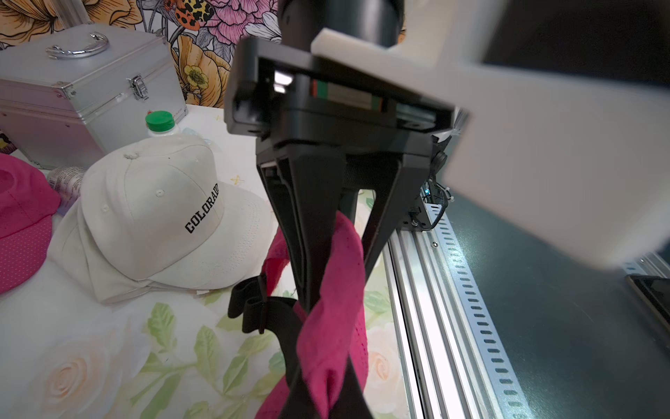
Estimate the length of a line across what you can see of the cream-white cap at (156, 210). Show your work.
Real span ~ 19.5 cm
Endpoints: (147, 138), (166, 288)
Apparent span = sqrt((166 - 147)**2 + (288 - 138)**2) = 151 px
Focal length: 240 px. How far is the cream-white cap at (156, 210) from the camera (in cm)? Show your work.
Depth = focal length * real span / apparent span = 240 * 19.5 / 151 = 31.0 cm
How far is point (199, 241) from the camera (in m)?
0.34
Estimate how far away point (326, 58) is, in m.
0.08
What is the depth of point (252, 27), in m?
0.57
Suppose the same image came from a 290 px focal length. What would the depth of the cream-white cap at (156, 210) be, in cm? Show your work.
Depth = focal length * real span / apparent span = 290 * 19.5 / 151 = 37.5 cm
